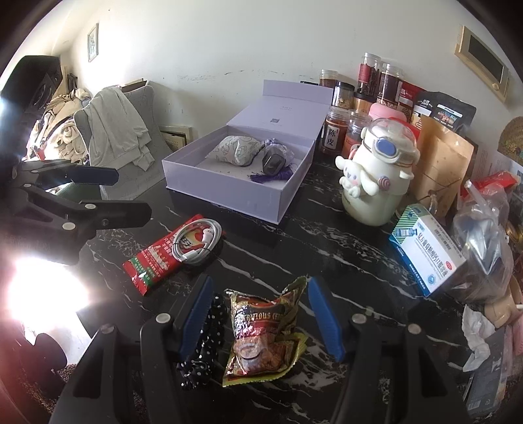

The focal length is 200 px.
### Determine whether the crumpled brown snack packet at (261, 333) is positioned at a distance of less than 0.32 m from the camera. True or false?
true

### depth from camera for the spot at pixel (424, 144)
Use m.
0.277 m

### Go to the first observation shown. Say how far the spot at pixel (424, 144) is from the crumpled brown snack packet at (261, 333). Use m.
0.432 m

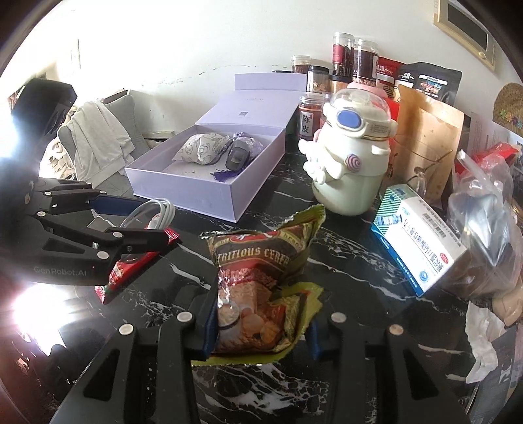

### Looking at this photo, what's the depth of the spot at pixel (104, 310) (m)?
0.169 m

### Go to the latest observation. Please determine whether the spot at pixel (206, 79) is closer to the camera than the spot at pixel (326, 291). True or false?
false

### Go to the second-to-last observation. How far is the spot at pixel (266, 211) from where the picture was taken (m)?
0.287 m

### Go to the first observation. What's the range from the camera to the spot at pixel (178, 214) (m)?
0.301 m

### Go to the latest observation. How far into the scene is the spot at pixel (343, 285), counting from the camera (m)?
0.195 m

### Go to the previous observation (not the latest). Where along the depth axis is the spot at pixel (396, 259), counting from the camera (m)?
0.250 m

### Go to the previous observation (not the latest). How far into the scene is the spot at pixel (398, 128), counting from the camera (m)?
0.198 m

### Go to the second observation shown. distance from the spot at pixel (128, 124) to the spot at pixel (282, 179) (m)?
0.938 m

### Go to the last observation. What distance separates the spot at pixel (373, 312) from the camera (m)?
0.168 m

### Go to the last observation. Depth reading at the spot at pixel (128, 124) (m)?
0.766 m

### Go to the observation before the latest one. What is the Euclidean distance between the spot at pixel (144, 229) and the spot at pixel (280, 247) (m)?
0.207 m

